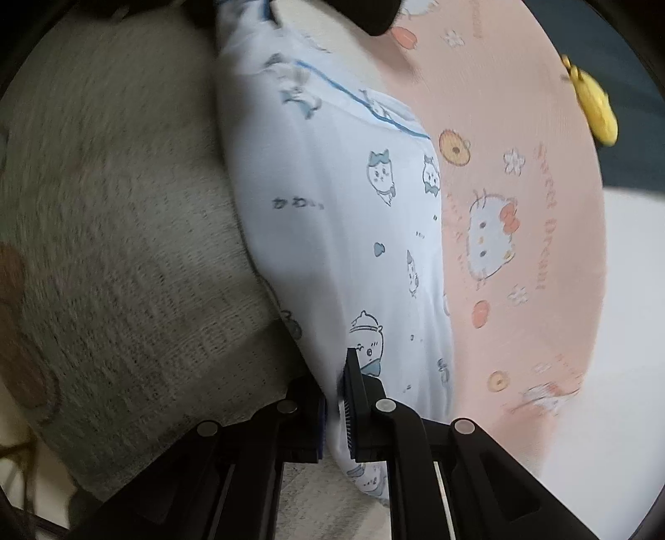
Compared to the spot at (259, 127), how much farther from the lens is the spot at (509, 376) in inches? about 17.3 in
For this image, determine the depth of the spot at (192, 233). Measure in inches. about 3.0 in
camera to the spot at (149, 195) longer than camera to the spot at (512, 311)? Answer yes or no. no
The spot at (200, 228) — depth in inches? about 3.0 in
